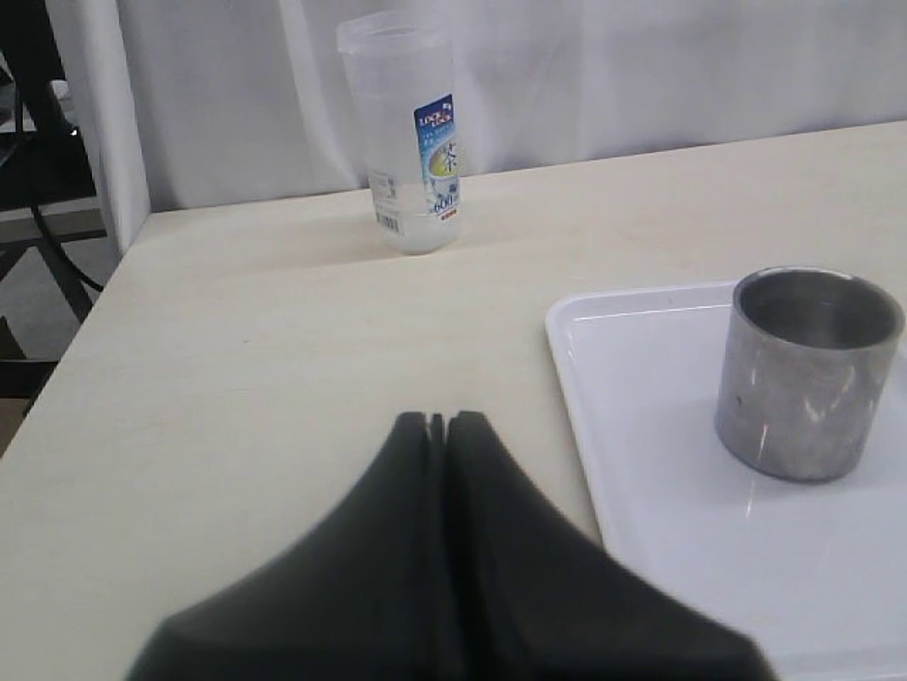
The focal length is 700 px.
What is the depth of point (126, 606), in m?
0.320
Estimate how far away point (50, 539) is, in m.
0.356
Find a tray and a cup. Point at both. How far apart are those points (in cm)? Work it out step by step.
Tray: at (638, 412), depth ≈ 39.2 cm
Cup: at (807, 372), depth ≈ 31.6 cm
Gap across the image ≈ 6.2 cm
Depth gap = 39.2 - 31.6 = 7.6 cm
Straight-line distance = √(gap across the image² + depth gap²) = √(6.2² + 7.6²) = 9.8 cm
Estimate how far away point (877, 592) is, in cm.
29.5
